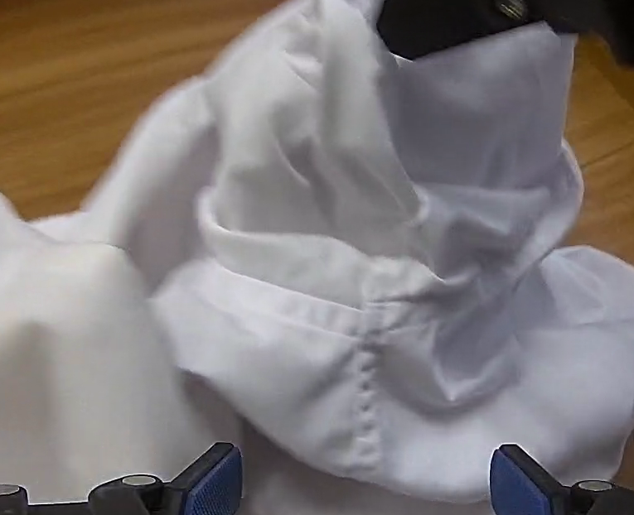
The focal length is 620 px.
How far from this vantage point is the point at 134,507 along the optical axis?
0.085 metres

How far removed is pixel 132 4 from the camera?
391mm

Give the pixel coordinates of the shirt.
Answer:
[376, 267]

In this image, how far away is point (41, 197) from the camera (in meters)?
0.299

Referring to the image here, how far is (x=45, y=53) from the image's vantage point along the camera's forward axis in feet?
1.145

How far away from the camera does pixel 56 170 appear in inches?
12.23

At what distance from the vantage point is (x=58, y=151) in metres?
0.317
